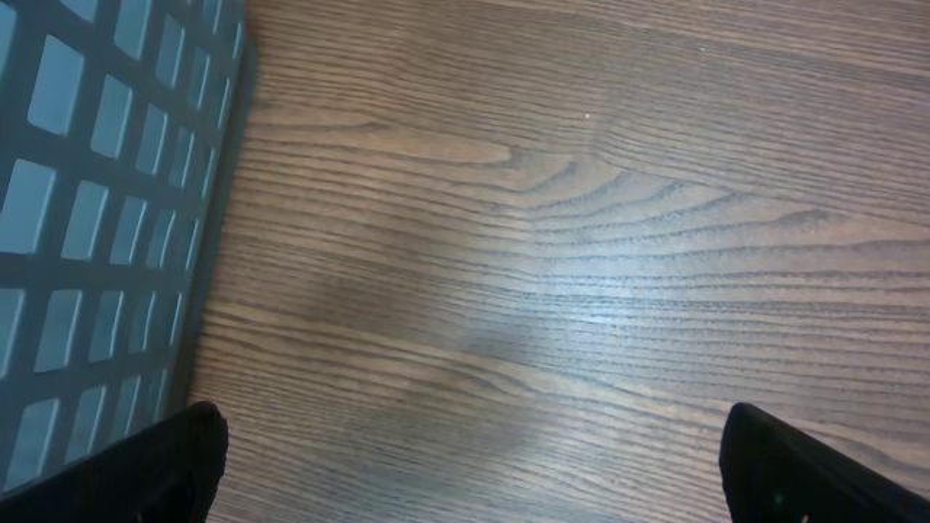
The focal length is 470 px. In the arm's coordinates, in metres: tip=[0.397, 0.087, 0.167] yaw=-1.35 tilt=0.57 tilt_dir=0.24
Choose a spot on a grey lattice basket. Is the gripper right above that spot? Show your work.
Grey lattice basket: at (127, 73)
Where the gripper would land: (470, 358)
Gap right in the image ≈ -0.120 m
Gap up in the image ≈ 0.106 m
Image right, in the arm's axes = (cos(yaw), sin(yaw)) = (cos(-1.35), sin(-1.35)) = (0.219, -0.976)
Image up, in the arm's axes = (-sin(yaw), cos(yaw)) = (0.976, 0.219)
Move = gap right * image right + gap up * image up = -0.120 * (0.219, -0.976) + 0.106 * (0.976, 0.219) = (0.077, 0.140) m
New position = tip + move = (0.397, 0.087) + (0.077, 0.140) = (0.474, 0.227) m
Length of the move = sqrt(0.077^2 + 0.140^2) = 0.160 m
Lined up (within 0.02 m)? 0.160 >= 0.02, so no
